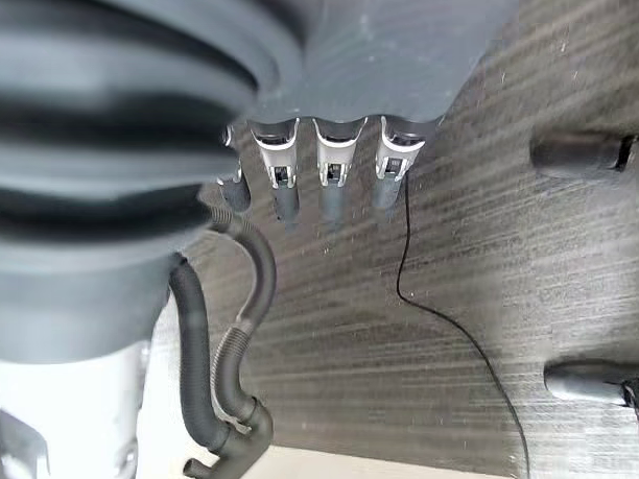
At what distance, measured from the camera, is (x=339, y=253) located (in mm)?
719

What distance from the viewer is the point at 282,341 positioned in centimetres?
85.9

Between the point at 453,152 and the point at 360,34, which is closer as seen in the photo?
the point at 360,34

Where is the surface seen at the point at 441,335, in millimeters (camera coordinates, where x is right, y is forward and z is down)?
(238, 647, 189)

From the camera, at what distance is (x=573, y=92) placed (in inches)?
19.05

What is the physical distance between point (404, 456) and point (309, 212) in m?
0.60

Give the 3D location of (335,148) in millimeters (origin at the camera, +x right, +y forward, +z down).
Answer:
(7, 153, -41)

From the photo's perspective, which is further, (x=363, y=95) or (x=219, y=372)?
(x=219, y=372)

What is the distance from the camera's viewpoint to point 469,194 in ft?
1.89

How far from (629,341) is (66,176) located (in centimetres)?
70.4

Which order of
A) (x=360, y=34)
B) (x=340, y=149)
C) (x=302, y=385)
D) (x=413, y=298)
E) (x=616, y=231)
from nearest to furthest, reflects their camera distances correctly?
(x=360, y=34)
(x=340, y=149)
(x=616, y=231)
(x=413, y=298)
(x=302, y=385)

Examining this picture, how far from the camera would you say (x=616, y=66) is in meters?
0.46

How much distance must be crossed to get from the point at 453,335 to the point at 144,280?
0.67m

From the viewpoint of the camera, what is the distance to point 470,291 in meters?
0.60

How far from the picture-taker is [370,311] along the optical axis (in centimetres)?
71.1

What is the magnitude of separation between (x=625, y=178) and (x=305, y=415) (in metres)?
0.83

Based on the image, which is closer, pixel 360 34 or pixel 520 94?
pixel 360 34

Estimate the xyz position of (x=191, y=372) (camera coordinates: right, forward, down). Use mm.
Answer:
(-165, 409, 172)

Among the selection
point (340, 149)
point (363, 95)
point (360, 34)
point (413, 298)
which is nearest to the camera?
point (360, 34)

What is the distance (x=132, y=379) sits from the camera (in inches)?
2.71

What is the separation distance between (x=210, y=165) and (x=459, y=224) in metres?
0.59

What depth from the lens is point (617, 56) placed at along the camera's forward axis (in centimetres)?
45.3
